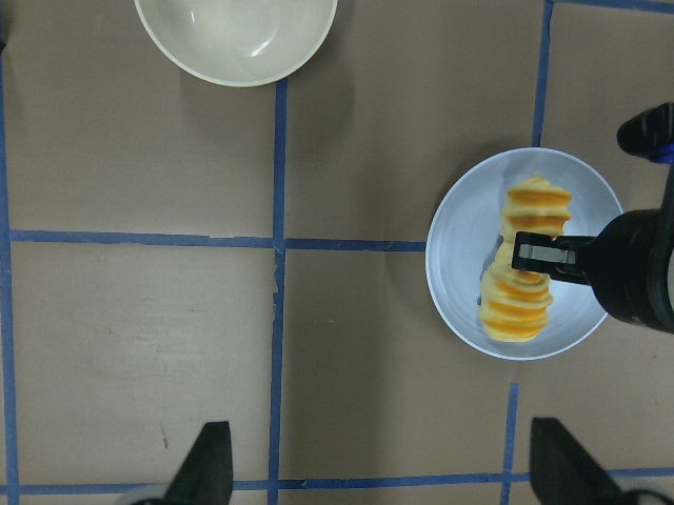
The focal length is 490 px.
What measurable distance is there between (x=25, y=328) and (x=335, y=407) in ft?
0.964

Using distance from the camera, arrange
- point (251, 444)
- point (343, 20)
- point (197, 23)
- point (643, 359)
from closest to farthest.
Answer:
point (197, 23), point (343, 20), point (251, 444), point (643, 359)

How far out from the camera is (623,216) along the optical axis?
0.981 feet

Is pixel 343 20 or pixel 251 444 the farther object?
pixel 251 444

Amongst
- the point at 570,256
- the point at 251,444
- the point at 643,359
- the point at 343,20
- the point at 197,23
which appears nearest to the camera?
the point at 570,256

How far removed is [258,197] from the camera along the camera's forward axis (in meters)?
0.448

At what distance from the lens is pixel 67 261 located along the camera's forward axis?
17.17 inches

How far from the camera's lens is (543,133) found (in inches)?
18.54

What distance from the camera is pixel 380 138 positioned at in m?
0.453

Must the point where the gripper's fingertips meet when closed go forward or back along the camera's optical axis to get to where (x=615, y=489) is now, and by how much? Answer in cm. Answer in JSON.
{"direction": "back", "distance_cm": 4.9}

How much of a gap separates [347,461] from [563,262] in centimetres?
29.1

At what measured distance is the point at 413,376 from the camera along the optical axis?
0.485m

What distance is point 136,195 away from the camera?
436 millimetres

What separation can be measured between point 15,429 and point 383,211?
1.303ft

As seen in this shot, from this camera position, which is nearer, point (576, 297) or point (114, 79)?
point (114, 79)

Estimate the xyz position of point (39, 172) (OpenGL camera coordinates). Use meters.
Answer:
(-0.262, 0.072, -0.425)

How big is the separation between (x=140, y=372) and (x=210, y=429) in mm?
353

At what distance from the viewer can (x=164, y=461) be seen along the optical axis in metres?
0.467

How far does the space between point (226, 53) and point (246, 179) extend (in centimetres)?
10.8

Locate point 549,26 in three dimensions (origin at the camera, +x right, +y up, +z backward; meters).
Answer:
(0.197, 0.215, -0.459)

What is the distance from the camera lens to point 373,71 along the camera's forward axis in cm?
44.5

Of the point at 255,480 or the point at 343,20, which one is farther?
the point at 255,480

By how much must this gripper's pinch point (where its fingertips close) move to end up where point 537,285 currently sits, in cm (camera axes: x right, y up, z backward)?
(15.7, 3.1, -25.9)

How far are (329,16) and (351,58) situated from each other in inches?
2.92

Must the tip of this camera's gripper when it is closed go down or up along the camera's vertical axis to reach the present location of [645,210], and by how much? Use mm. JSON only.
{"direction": "up", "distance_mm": 83}

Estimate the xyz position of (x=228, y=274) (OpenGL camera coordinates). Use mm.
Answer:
(-104, -18, -453)

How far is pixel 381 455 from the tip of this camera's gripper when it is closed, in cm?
36.2
